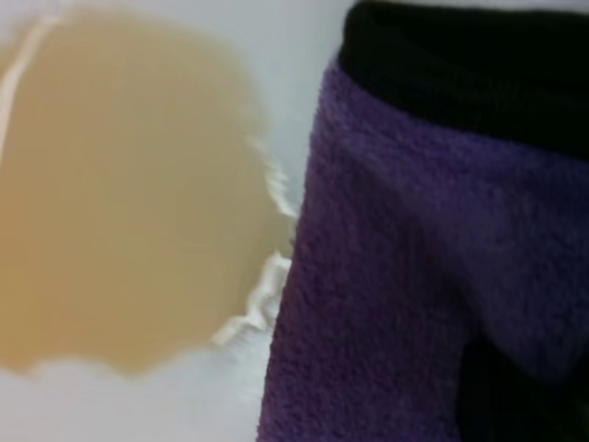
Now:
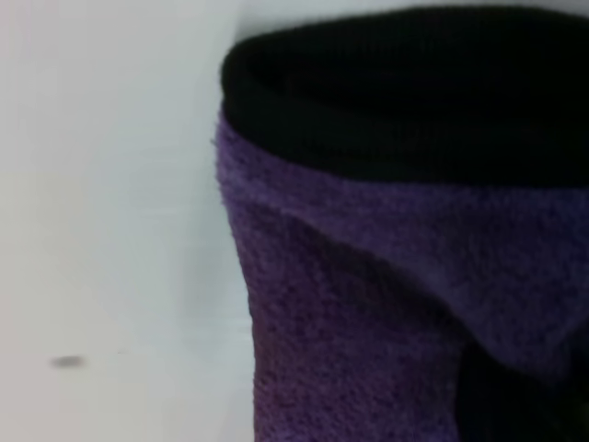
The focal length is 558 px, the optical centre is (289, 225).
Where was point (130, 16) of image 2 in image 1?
out of view
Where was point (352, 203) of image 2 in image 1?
moved
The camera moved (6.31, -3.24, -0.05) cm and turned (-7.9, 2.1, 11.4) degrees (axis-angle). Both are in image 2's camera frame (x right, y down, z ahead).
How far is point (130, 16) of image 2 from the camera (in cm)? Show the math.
In image 1: out of view, so can't triangulate
Depth ≈ 9.8 cm
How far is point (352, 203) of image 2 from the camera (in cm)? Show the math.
In image 1: it moved, so can't triangulate
Depth ≈ 10.9 cm
